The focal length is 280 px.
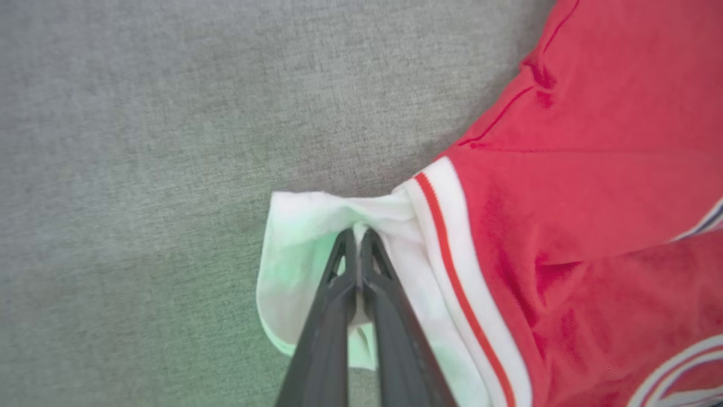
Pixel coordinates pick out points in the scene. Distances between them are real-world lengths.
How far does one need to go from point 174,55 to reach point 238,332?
0.110 meters

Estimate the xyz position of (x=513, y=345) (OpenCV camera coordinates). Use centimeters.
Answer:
(5.8, 5.6, 10.1)

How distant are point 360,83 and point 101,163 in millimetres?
104

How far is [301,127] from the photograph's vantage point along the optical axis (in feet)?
0.348

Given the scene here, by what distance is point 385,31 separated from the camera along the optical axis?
0.110m

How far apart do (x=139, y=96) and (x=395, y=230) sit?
11.1 centimetres

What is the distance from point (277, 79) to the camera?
10.6 cm

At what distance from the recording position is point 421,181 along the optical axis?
100mm

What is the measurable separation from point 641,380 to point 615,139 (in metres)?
0.116

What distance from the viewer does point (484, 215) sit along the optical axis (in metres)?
0.103

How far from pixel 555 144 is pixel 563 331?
7.7 centimetres

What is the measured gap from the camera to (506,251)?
10.4 centimetres

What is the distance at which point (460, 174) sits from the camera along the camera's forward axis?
101mm

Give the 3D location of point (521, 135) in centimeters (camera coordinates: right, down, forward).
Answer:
(6.4, -2.4, 10.8)

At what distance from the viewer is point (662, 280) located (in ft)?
0.374

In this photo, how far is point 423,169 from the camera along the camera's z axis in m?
0.103

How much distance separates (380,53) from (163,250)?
113mm

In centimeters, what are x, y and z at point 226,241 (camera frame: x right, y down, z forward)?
(-5.1, 1.7, 10.4)
